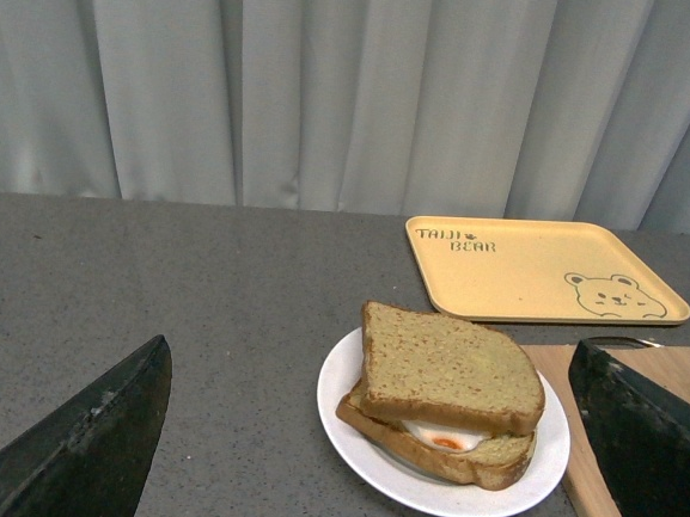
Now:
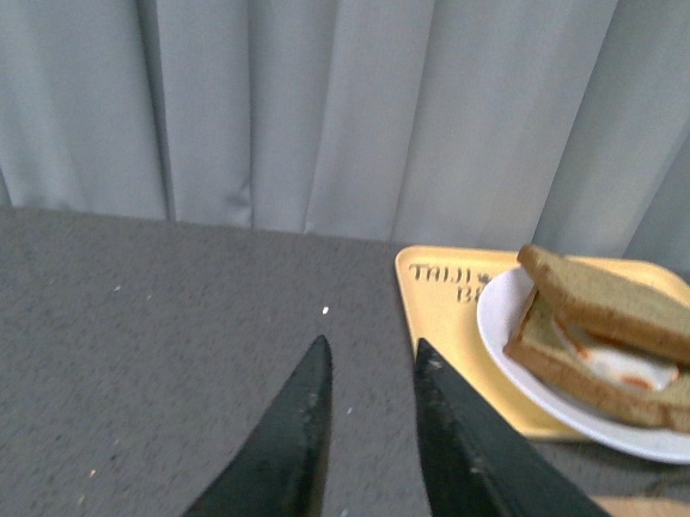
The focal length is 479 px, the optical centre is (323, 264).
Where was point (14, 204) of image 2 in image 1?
[123, 198]
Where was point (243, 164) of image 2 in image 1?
[294, 159]
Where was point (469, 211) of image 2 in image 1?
[458, 188]
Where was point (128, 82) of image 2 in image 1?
[216, 104]
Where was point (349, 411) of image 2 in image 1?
hidden
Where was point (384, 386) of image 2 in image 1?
[405, 297]
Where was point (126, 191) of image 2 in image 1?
[207, 183]
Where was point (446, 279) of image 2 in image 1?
[442, 237]
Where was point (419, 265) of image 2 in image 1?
[422, 229]
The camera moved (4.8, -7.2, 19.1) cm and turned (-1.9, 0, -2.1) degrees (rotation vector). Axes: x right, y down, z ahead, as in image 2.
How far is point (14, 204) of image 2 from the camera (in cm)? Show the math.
Match in image 1: (123, 198)
Lens distortion: small
Corrected for the turn = (123, 198) rotated by (1.9, 0, 2.1) degrees = (125, 174)
Disparity in x = 125 - 14 = 111 px
Pixels from centre = 125 - 323 = -198 px
Depth = (focal length * move right - pixels from centre * move ahead) / disparity = (479 * 4.8 - (-198) * 19.1) / 111 = (2299.2 - (-3781.8)) / 111 = 6081 / 111 = 54.8 cm
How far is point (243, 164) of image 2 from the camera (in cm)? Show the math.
Match in image 1: (294, 159)
Lens distortion: small
Corrected for the turn = (294, 159) rotated by (1.9, 0, 2.1) degrees = (298, 141)
Disparity in x = 298 - 243 = 55 px
Pixels from centre = 298 - 323 = -25 px
Depth = (focal length * move right - pixels from centre * move ahead) / disparity = (479 * 4.8 - (-25) * 19.1) / 55 = (2299.2 - (-477.5)) / 55 = 2776.7 / 55 = 50.5 cm
